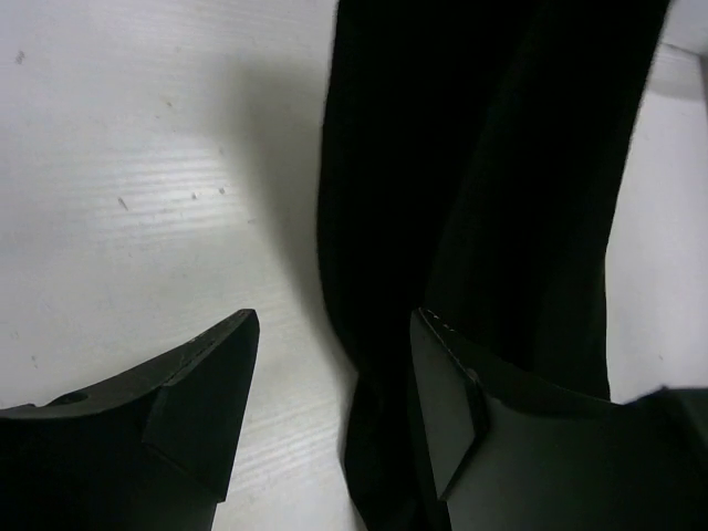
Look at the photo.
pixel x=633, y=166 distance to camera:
0.430 metres.
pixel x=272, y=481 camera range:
0.210 metres.
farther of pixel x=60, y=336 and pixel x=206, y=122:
Pixel x=206, y=122.
